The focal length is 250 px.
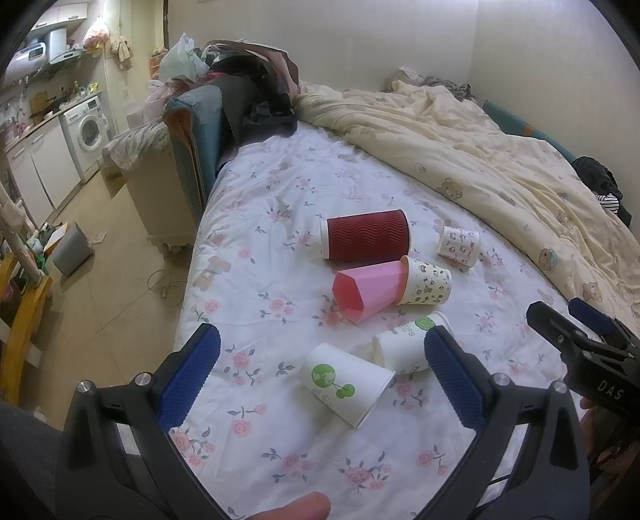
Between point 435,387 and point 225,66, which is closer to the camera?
point 435,387

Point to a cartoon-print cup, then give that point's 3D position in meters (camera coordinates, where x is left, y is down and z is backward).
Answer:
(427, 281), at (-0.139, 0.033, -0.301)

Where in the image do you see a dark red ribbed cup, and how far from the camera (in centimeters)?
(366, 239), 34.2 centimeters

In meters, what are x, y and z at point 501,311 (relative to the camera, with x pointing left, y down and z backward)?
(-0.307, 0.094, -0.332)

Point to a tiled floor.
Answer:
(108, 255)

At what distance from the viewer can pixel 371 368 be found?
20.9 cm

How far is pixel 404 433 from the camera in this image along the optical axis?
0.212m

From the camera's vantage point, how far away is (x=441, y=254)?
0.409m

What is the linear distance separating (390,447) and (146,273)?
43.55 inches

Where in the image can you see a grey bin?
(72, 247)

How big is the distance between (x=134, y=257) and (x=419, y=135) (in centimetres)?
128.9

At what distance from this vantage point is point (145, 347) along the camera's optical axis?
0.686 m

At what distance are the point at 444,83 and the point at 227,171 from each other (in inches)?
59.84

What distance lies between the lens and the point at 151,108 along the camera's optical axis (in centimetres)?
56.2

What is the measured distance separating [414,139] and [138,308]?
1144 millimetres

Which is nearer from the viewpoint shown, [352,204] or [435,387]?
[435,387]

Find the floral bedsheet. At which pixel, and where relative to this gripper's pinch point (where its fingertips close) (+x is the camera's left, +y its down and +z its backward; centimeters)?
(256,255), offset (9.9, -3.7, -23.5)

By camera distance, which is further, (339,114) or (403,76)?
(403,76)

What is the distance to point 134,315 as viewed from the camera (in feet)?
2.483

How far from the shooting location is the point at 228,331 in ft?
0.897

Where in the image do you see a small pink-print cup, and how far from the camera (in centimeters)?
(459, 245), 37.8 centimeters

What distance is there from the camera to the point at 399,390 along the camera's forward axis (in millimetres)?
253

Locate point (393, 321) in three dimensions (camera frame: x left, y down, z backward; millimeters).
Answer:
(-97, 87, -317)
